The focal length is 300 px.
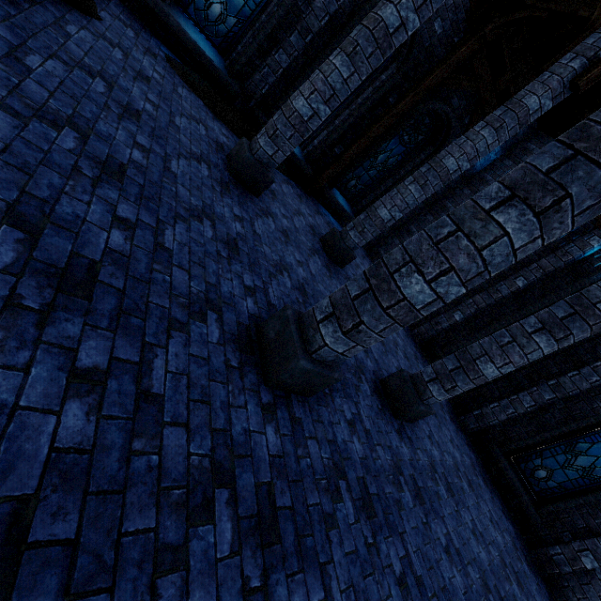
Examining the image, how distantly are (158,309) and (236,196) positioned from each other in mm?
3163

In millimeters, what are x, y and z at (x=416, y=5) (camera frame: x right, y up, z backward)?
(1609, 4096, -4168)

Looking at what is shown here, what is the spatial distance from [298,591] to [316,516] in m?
0.54

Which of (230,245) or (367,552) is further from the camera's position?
(230,245)

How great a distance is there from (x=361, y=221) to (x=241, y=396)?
571 centimetres

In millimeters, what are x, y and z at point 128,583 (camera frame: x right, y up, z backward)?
(-797, -1310, -1391)

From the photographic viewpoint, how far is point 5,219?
6.15 ft

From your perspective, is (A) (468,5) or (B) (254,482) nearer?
(B) (254,482)

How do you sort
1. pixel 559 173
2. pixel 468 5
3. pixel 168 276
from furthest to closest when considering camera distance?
pixel 468 5 > pixel 168 276 > pixel 559 173

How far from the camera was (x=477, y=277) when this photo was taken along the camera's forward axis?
7.91 feet

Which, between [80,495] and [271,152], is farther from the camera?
[271,152]

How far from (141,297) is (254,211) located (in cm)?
332

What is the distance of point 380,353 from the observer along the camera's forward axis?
21.1 feet

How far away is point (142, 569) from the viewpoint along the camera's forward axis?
1.46m

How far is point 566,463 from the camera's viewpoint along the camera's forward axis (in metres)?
7.25

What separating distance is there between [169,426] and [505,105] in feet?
25.8

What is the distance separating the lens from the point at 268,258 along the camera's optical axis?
15.2ft

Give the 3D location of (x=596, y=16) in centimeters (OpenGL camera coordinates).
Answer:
(555, 532, -563)

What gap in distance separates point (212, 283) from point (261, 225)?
90.3 inches

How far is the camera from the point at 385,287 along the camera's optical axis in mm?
2525

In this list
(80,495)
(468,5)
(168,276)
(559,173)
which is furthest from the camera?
(468,5)

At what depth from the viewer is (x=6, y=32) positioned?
2844mm

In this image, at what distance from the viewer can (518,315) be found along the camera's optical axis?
344 inches
